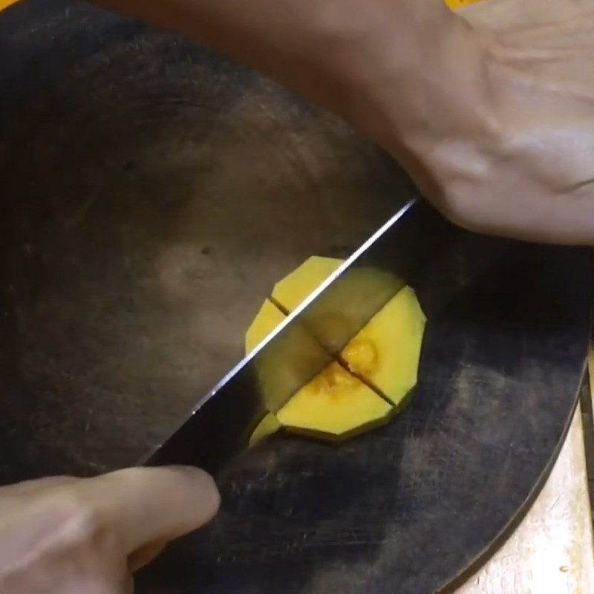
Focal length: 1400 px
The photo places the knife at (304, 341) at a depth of 26 in.
